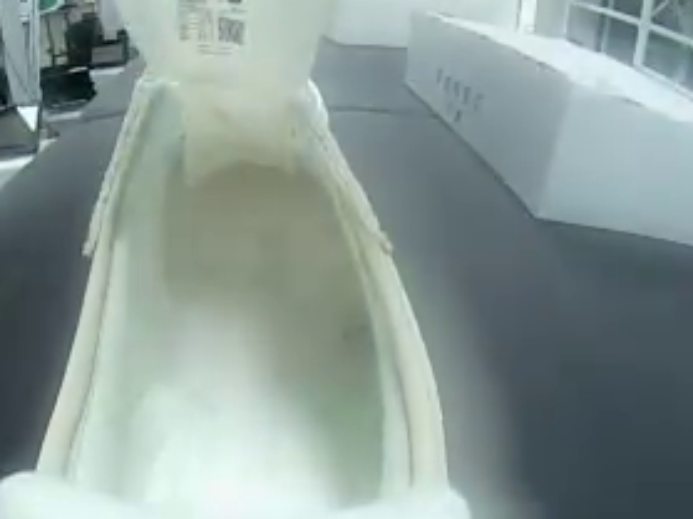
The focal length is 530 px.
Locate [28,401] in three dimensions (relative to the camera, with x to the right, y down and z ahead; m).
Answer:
(-0.123, 0.051, 0.171)

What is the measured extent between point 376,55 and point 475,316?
2.312ft

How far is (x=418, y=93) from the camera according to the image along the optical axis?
1.989 feet

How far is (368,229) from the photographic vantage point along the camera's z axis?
10.9 centimetres

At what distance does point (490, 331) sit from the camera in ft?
0.777

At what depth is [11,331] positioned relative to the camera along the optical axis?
0.669 ft

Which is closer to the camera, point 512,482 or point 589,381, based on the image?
point 512,482

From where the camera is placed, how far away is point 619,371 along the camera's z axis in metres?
0.226

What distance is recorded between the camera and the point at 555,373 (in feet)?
0.715

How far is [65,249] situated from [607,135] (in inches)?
13.57

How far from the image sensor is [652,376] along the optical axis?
0.743 feet

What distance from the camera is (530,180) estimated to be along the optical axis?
359mm

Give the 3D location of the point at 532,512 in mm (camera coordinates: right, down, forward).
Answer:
(67, 81, 156)

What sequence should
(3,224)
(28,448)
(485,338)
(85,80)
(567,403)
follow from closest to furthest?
(28,448) → (567,403) → (485,338) → (3,224) → (85,80)

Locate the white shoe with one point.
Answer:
[232,408]

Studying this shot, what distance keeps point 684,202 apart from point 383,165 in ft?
0.795

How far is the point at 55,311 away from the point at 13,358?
3.4 cm

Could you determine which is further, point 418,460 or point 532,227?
point 532,227
